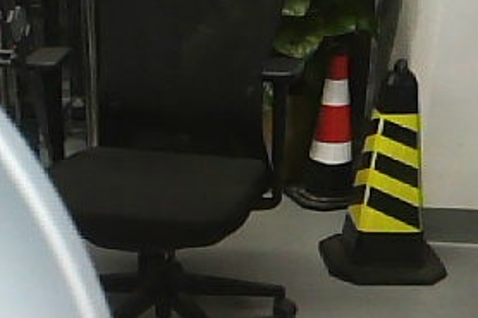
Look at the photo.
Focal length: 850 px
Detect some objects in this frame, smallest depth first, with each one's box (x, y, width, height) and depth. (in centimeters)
1. black yellow warning cone: [320, 60, 127, 225], 247.5 cm
2. orange traffic cone: [285, 53, 67, 157], 300.1 cm

